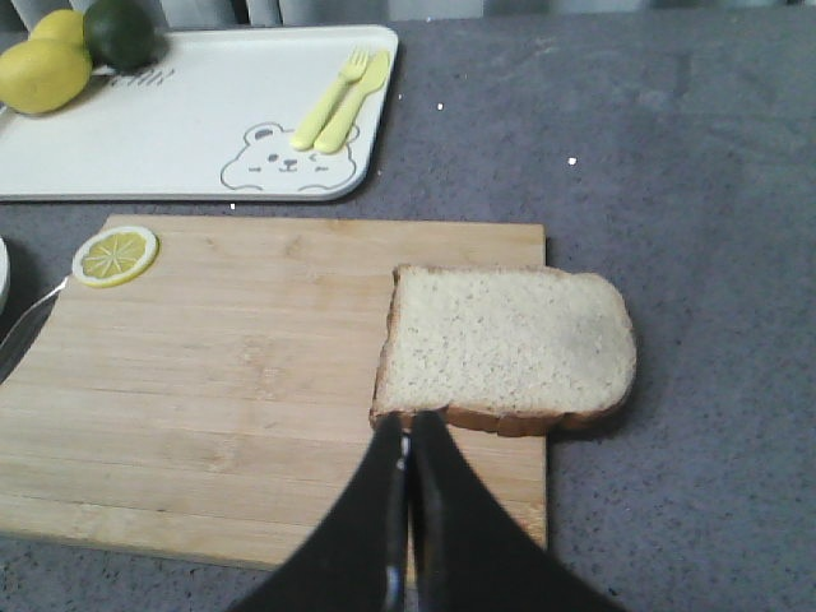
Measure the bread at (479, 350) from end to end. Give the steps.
True size ≈ 13.7 cm
Opposite edges: (383, 349), (635, 353)
Size in pixels = √((635 − 383)² + (353 − 349)²) = 252 px
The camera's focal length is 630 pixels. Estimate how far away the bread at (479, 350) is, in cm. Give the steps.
Depth = focal length × true size ÷ size in pixels = 630 × 13.7 ÷ 252 = 34.2 cm
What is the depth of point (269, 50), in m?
0.66
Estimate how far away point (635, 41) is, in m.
0.60
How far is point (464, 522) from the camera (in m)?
0.08
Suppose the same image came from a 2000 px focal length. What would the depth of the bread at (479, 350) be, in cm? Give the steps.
Depth = focal length × true size ÷ size in pixels = 2000 × 13.7 ÷ 252 = 108.7 cm
